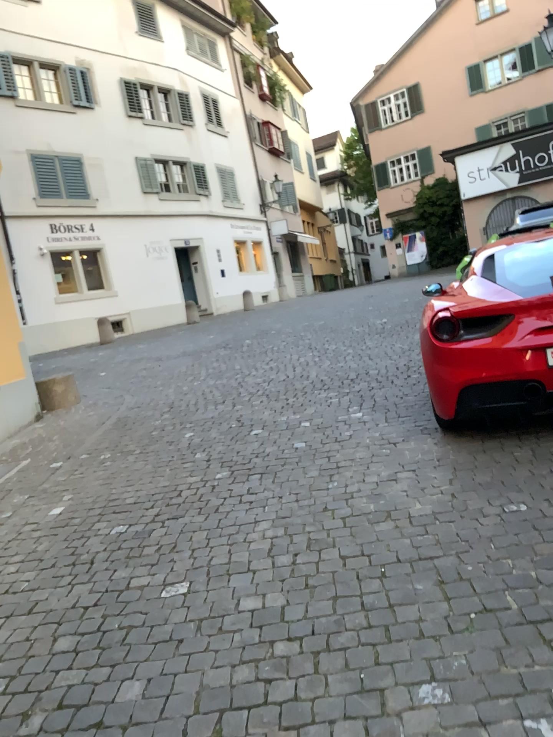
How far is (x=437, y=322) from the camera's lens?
12.8ft

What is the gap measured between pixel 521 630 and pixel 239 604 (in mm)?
1104

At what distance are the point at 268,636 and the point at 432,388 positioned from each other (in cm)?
218

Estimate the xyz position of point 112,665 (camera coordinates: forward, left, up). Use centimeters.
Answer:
(233, 62, -115)

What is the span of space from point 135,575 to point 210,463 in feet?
5.51

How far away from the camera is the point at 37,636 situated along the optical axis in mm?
2623

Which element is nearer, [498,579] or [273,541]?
[498,579]

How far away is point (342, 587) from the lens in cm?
256

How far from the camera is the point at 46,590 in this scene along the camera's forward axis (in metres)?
3.03

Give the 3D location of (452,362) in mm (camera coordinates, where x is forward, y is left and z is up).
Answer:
(3719, -1069, -14)

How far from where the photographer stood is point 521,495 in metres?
3.08

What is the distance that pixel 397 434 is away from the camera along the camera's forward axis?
4395 mm

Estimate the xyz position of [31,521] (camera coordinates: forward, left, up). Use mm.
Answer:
(4035, 1595, -1053)

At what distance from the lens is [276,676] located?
2.10 metres

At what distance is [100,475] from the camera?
15.9 feet

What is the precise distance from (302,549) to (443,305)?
6.16 ft

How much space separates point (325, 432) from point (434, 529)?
196 centimetres

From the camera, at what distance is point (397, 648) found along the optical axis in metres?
2.12

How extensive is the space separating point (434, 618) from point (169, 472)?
2746mm
